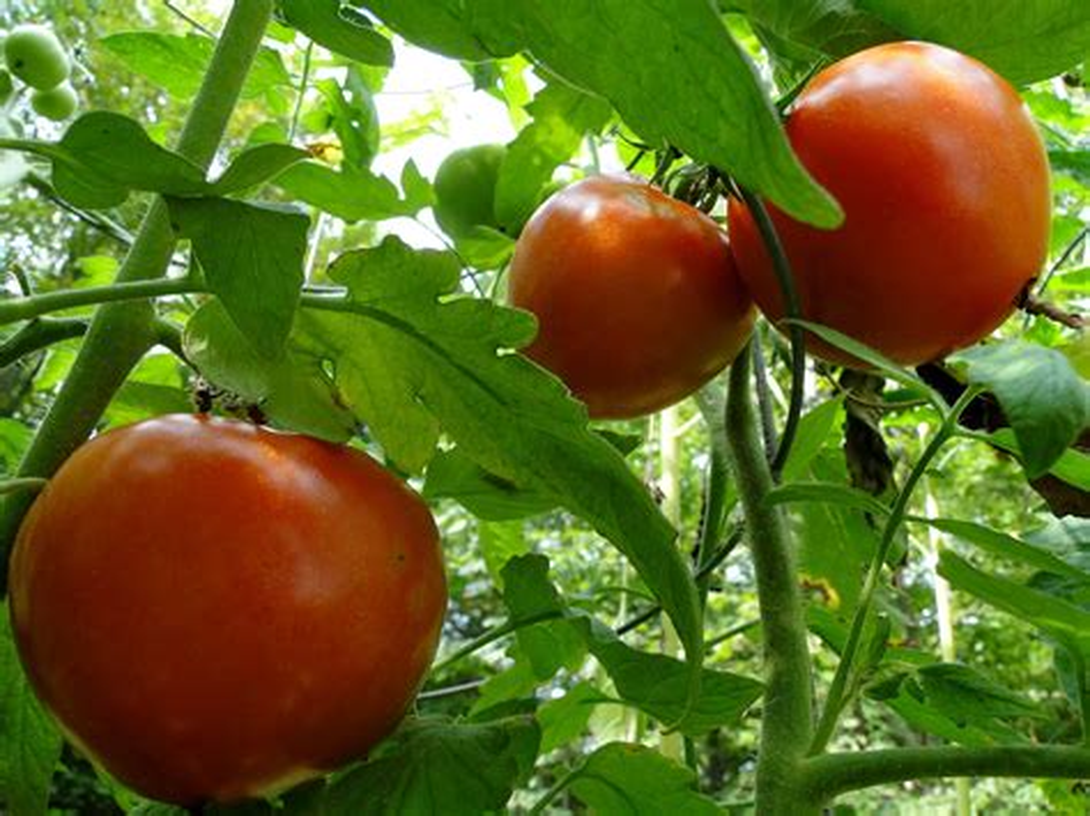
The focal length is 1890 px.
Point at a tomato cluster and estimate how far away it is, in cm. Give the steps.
Position in the image: (856, 276)
Endpoints: (530, 350), (1045, 152)
Span in the image = sqrt((1045 - 530)^2 + (350 - 152)^2) = 552 px
Physical span ≈ 11.7 cm
Depth = focal length * physical span / span in the image = 1890 * 11.7 / 552 = 40.1 cm
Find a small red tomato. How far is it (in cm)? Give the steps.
Position in the image: (224, 605)
Endpoints: (12, 601), (440, 610)
Span in the image = sqrt((440 - 12)^2 + (610 - 601)^2) = 428 px
Physical span ≈ 8.0 cm
Depth = focal length * physical span / span in the image = 1890 * 8.0 / 428 = 35.3 cm
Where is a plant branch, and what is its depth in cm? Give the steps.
Position in the image: (874, 573)
Endpoints: (810, 752), (966, 389)
Span in the image = sqrt((966 - 810)^2 + (752 - 389)^2) = 395 px
Physical span ≈ 8.3 cm
Depth = focal length * physical span / span in the image = 1890 * 8.3 / 395 = 39.7 cm
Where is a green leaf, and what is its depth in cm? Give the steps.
Position in the image: (484, 403)
Endpoints: (332, 270), (700, 614)
Span in the image = sqrt((700 - 332)^2 + (614 - 270)^2) = 504 px
Physical span ≈ 10.1 cm
Depth = focal length * physical span / span in the image = 1890 * 10.1 / 504 = 37.9 cm
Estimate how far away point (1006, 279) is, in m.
0.397
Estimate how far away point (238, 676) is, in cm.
34.7
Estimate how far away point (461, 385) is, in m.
0.384
